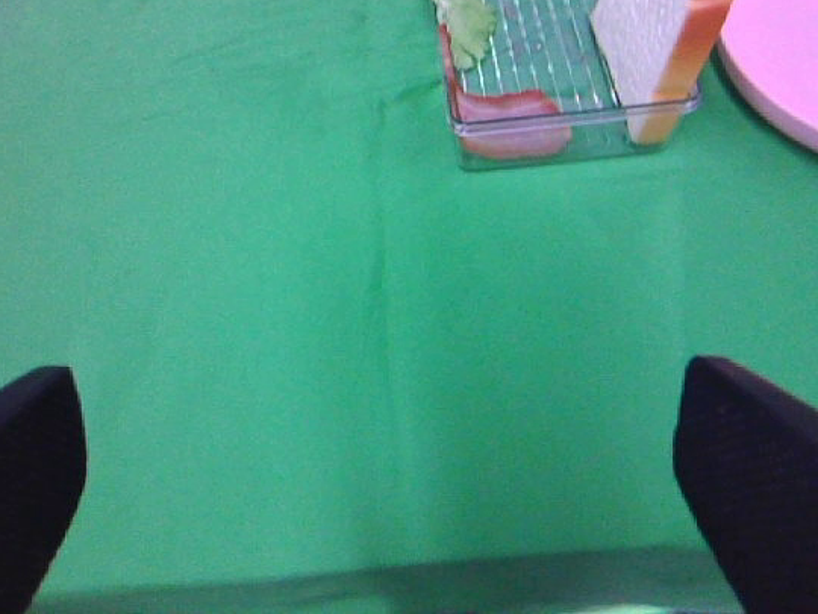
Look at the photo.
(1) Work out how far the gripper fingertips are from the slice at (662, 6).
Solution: about 330 mm
